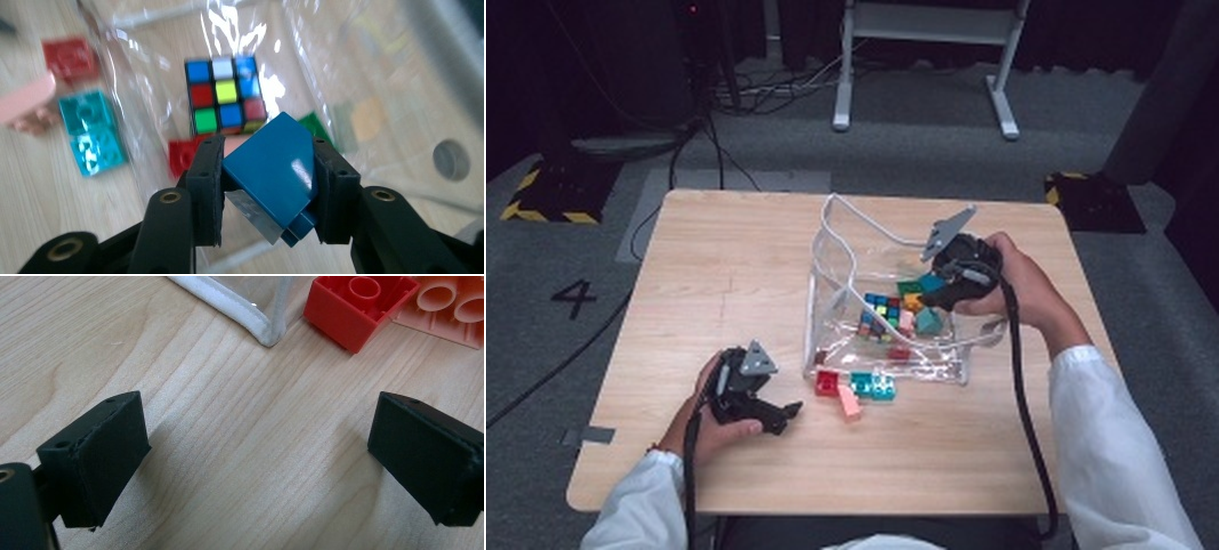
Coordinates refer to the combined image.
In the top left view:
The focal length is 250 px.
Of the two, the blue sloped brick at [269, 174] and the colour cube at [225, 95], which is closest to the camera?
The blue sloped brick is closest.
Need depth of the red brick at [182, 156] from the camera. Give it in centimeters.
20.6 cm from the camera.
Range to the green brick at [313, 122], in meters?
The depth is 0.233 m.
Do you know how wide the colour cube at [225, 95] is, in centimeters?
The colour cube at [225, 95]: about 5.3 cm.
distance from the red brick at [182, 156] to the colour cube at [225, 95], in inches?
2.5 in or so.
